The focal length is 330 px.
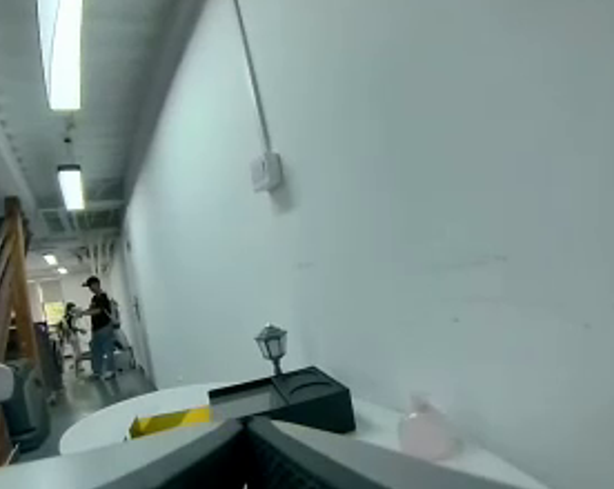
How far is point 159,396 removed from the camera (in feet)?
3.037

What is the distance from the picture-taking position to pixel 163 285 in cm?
225.7

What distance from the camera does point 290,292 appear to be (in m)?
0.889

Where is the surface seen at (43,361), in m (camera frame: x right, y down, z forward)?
(-2.935, 1.329, 2.941)

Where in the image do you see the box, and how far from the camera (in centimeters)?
(288,403), 56.0 centimeters

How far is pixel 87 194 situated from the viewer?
11.522ft

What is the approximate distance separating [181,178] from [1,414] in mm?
2105

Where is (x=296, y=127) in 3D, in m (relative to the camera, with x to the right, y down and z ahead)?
(-0.020, -0.279, 0.780)

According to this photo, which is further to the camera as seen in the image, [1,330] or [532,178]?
[1,330]

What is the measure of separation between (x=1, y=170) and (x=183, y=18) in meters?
2.311

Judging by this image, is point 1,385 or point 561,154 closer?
point 1,385

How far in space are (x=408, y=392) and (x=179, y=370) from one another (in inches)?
81.13

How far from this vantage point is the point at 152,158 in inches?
84.96

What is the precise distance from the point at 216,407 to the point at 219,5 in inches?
50.41

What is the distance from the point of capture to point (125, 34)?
1.597 m

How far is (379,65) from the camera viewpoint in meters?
0.561

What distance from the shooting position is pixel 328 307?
2.501 feet

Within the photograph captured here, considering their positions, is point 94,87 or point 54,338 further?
point 54,338
